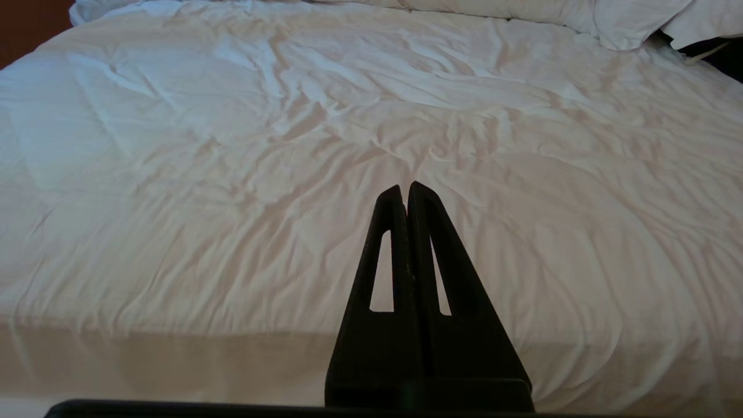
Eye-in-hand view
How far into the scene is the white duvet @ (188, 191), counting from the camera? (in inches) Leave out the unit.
19.6
